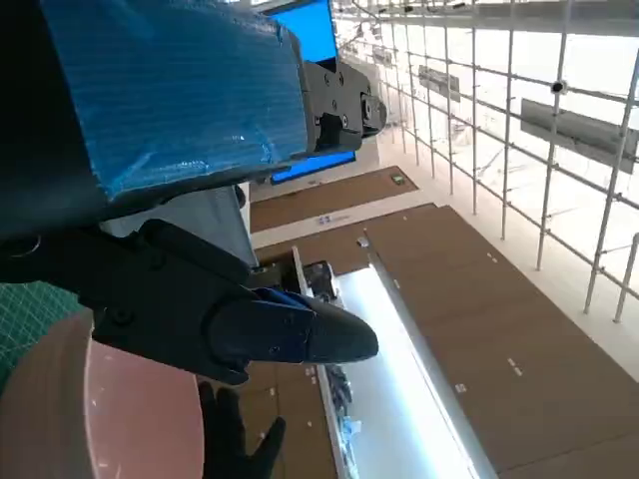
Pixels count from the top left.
Measured from the camera, point column 412, row 102 is 4.96 m away.
Seen from the camera, point column 315, row 402 lies at a depth of 2.46 m.
Point column 389, row 332 lies at roughly 2.99 m from the camera.
Measured from the camera, the farther of point column 376, row 316 and point column 372, row 400 is point column 376, row 316.
Going straight from point column 382, row 302 to point column 389, row 332 covers 0.33 m.
Point column 382, row 302 has a depth from the camera of 3.26 m.
